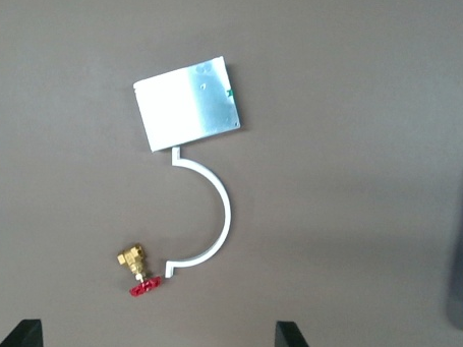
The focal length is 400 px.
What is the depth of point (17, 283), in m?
0.66
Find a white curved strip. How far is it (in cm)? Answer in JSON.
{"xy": [176, 161], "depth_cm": 58.0}
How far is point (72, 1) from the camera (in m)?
0.59
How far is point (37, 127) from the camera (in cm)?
62.0
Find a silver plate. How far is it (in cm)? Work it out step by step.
Pixel: (185, 103)
Edge pixels: (142, 116), (232, 91)
Size in the image = √((232 - 142)² + (116 - 91)²) = 93 px
Actual size ≈ 13.0 cm
Distance = focal length · actual size / size in the image = 400 · 13.0 / 93 = 55.9 cm
